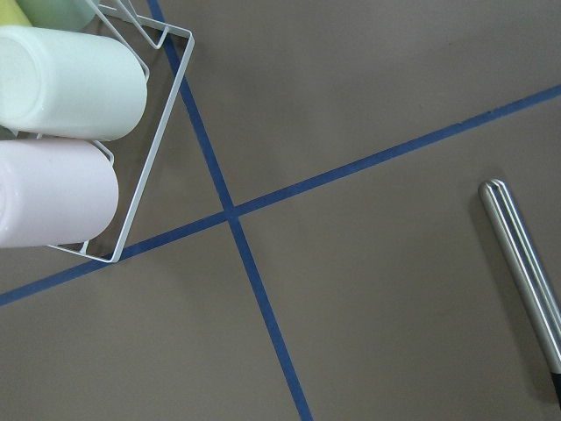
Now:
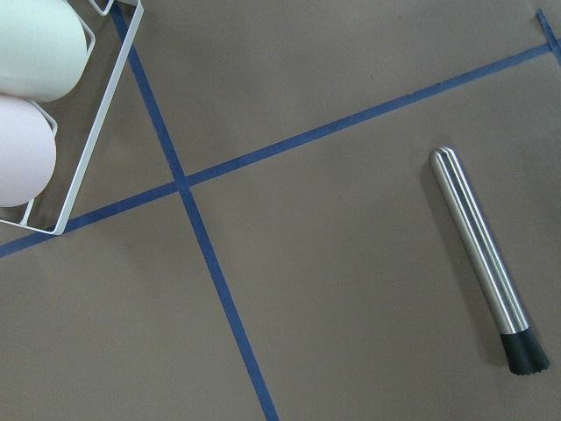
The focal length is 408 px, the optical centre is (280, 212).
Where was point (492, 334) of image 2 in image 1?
[542, 372]
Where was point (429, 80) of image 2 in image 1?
[479, 108]
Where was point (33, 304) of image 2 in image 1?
[91, 328]
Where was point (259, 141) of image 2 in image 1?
[306, 171]
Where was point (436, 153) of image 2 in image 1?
[487, 186]
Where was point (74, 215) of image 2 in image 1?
[129, 243]
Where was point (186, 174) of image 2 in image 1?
[235, 204]
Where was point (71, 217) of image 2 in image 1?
[126, 246]
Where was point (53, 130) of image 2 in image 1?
[110, 162]
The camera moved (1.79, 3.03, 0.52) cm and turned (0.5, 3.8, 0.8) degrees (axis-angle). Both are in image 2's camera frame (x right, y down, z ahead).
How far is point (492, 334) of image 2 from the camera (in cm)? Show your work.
Match in image 1: (542, 372)
Lens distortion: small
Corrected for the turn = (542, 372) rotated by (-0.5, -3.8, -0.8) degrees = (508, 366)
Disparity in y = 366 - 334 = 32 px
Pixels from centre = 366 - 212 = 154 px
Depth = (focal length * move down - pixels from centre * move ahead) / disparity = (408 * 3.03 - 154 * 0.52) / 32 = (1236.24 - 80.08) / 32 = 1156.16 / 32 = 36.1 cm
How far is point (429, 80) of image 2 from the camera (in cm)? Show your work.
Match in image 1: (479, 108)
Lens distortion: small
Corrected for the turn = (479, 108) rotated by (-0.5, -3.8, -0.8) degrees = (445, 112)
Disparity in y = 112 - 80 = 32 px
Pixels from centre = 112 - 212 = -100 px
Depth = (focal length * move down - pixels from centre * move ahead) / disparity = (408 * 3.03 - (-100) * 0.52) / 32 = (1236.24 - (-52)) / 32 = 1288.24 / 32 = 40.3 cm
